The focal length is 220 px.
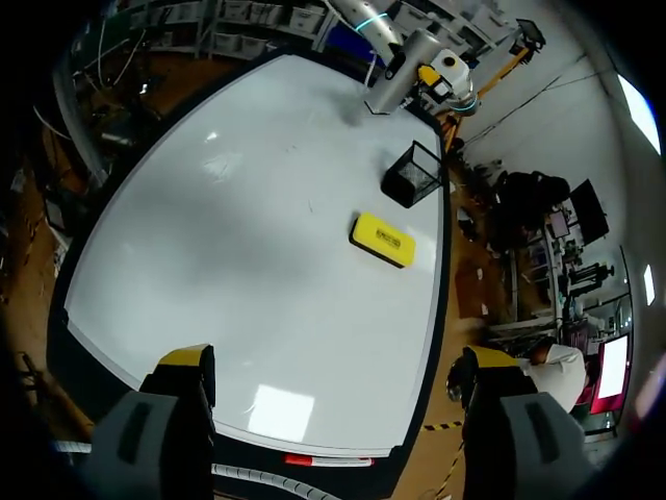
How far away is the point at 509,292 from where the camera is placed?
174.5cm

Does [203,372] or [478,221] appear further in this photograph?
[478,221]

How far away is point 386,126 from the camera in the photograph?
496 mm

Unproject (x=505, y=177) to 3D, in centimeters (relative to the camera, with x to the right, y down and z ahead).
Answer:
(133.7, -61.8, 130.3)

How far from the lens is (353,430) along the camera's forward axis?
0.24 m

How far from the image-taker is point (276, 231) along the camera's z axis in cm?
29.5

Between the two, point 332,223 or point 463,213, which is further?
point 463,213

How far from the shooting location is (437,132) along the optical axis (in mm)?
626

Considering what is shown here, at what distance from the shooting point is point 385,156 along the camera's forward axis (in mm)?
444

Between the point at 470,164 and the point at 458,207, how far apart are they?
1.01 meters

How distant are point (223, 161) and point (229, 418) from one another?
0.37 metres

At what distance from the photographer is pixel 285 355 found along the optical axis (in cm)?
24.8

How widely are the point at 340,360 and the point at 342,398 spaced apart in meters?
0.06

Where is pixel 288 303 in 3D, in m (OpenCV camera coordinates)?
(-0.064, 0.062, 0.272)

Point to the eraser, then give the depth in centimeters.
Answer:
(383, 240), 33.3 centimeters

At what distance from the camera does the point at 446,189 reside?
0.51m

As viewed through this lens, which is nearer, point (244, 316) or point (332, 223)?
point (244, 316)

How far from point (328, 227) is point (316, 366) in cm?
19.9
